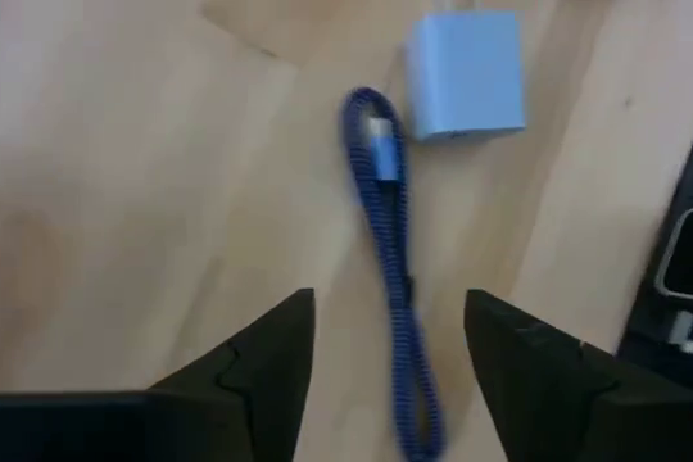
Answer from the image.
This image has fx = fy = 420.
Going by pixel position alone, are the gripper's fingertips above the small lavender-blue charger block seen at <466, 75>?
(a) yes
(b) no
(b) no
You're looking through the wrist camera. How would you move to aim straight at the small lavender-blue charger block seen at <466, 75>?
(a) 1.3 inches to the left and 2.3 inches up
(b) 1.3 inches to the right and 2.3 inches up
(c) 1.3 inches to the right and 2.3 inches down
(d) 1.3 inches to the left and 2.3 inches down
(b) 1.3 inches to the right and 2.3 inches up
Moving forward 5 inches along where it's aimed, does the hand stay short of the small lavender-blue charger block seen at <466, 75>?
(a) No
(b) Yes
(a) No
